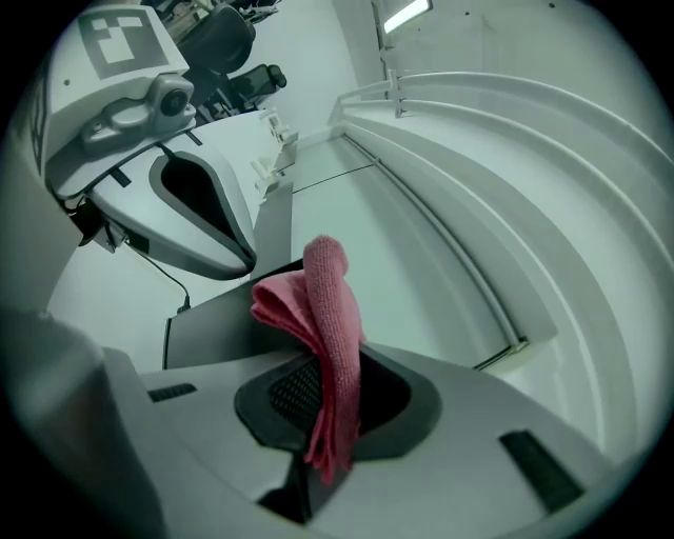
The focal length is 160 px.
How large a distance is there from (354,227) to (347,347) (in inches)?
37.62

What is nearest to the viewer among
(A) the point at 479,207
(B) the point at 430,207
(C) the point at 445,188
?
(A) the point at 479,207

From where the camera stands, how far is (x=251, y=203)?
87.2cm

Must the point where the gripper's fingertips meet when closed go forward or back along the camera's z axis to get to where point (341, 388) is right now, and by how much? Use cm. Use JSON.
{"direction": "back", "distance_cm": 2.4}

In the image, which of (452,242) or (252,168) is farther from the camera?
(252,168)

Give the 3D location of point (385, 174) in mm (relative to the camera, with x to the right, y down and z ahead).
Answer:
(420, -814, 1271)

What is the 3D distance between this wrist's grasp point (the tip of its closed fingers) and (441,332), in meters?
0.621

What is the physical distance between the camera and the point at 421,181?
0.883m

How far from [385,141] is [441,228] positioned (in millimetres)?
1087

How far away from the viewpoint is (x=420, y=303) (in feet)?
2.022

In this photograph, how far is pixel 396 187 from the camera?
1114mm

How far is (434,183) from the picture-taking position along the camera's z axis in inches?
30.20

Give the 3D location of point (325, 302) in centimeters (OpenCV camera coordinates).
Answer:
(-0.8, 2.2, 9.2)

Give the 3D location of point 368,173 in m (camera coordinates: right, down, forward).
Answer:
(0.278, -0.879, 1.374)

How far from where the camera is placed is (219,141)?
66.6 cm

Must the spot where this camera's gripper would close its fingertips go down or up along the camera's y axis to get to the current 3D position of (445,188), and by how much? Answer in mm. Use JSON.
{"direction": "up", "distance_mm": 450}

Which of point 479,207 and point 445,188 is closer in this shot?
point 479,207

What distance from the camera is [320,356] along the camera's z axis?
0.085m

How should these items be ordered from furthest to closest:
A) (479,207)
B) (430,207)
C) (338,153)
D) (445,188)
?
(338,153) > (430,207) > (445,188) > (479,207)

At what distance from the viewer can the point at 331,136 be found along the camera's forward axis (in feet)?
9.478

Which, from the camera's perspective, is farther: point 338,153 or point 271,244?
point 338,153

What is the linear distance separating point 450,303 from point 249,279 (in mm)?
839

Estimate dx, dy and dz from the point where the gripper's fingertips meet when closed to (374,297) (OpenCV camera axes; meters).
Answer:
(0.168, 0.092, 0.593)

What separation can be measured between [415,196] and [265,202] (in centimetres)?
101.1

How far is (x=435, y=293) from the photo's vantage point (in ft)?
2.024

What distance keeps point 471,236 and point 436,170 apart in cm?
44.6

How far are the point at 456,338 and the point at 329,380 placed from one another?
64.8 centimetres
